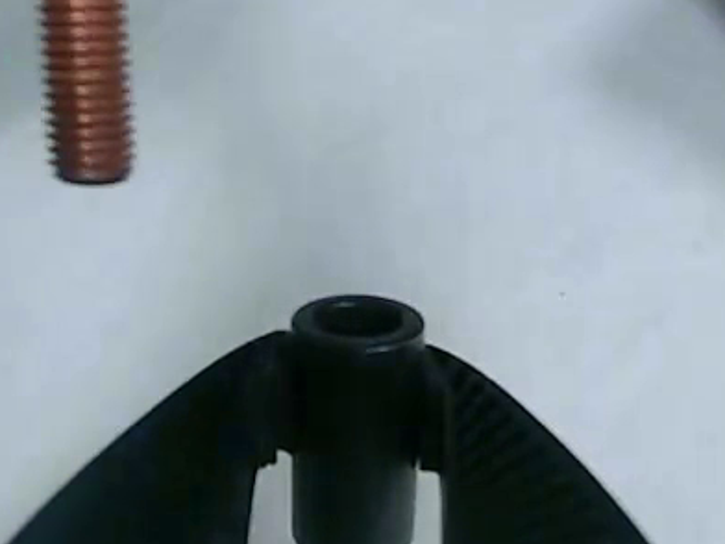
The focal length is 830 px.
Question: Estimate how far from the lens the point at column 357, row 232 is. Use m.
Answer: 0.219 metres

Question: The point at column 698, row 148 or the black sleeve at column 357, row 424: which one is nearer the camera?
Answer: the black sleeve at column 357, row 424

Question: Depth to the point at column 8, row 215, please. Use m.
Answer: 0.240 metres

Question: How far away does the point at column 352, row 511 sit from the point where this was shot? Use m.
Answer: 0.127 metres

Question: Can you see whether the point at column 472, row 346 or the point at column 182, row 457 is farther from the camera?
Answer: the point at column 472, row 346

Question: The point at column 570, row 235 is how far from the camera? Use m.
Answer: 0.208 metres

